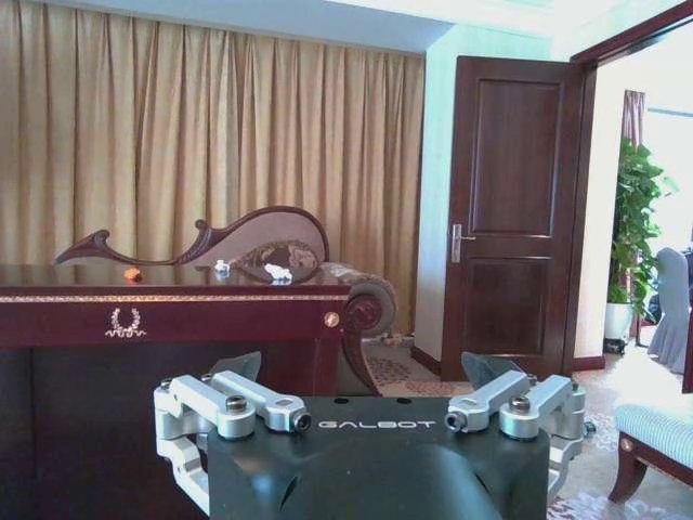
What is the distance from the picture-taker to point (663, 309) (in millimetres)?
3215

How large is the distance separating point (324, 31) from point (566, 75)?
1.622 m

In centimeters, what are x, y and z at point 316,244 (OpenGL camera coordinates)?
(-16.7, 11.8, -277.7)

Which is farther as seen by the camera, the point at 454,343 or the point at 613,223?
the point at 613,223

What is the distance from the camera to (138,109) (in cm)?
295.6

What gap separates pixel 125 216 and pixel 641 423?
3109mm

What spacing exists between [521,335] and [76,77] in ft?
11.211

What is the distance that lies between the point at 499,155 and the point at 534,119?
0.307 m

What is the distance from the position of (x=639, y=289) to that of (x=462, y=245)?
178.7 centimetres

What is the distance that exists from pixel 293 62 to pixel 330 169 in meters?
0.852

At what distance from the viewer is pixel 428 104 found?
3015mm

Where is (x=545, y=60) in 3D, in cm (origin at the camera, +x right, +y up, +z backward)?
(124.3, 124.0, -257.6)

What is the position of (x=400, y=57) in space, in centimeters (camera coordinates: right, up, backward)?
(47.1, 166.9, -344.3)

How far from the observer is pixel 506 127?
2.594 m

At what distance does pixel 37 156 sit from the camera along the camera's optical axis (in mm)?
2817

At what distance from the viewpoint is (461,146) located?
259.4 centimetres

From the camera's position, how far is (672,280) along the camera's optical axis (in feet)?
10.120

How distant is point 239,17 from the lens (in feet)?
9.252

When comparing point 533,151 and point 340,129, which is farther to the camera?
point 340,129

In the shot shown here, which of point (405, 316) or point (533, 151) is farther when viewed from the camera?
point (405, 316)

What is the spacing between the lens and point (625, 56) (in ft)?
8.008
